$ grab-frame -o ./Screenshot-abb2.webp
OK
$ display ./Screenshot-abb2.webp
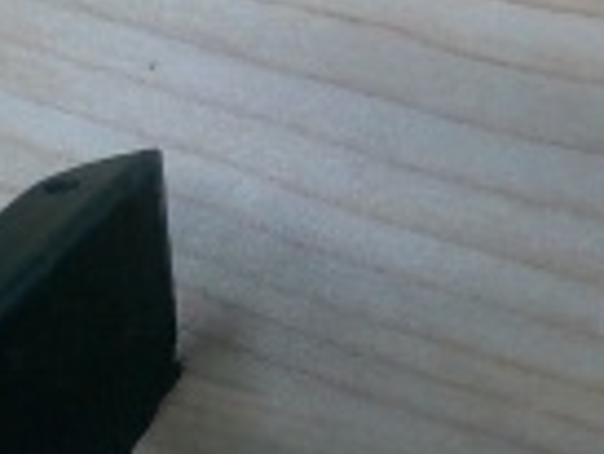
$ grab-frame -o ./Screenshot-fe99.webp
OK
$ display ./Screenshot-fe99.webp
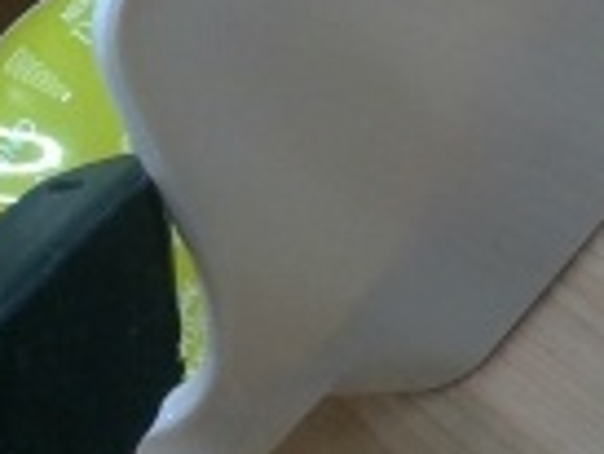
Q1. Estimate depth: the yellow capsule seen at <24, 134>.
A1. 0.108 m or so.

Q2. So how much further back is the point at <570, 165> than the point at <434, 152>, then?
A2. Approximately 0.031 m.

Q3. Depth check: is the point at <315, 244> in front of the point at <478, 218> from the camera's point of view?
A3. Yes

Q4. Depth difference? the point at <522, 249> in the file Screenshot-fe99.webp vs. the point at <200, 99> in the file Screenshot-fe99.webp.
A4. Looks like 0.078 m.

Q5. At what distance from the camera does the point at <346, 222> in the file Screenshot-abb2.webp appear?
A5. 0.109 m.

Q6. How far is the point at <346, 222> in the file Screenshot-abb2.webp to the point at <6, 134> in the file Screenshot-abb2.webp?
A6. They're about 0.043 m apart.

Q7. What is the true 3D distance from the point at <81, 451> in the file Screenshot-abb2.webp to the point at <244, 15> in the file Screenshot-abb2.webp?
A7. Roughly 0.064 m.

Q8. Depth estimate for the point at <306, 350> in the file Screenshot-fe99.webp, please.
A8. 0.114 m or so.

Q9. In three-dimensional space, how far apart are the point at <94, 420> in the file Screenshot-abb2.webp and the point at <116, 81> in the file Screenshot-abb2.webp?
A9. Best guess: 0.054 m.

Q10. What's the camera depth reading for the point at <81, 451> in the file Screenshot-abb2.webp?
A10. It's 0.078 m away.

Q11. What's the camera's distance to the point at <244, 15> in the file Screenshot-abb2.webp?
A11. Roughly 0.124 m from the viewpoint.

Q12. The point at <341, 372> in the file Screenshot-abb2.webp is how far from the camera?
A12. The camera is 0.103 m from the point at <341, 372> in the file Screenshot-abb2.webp.

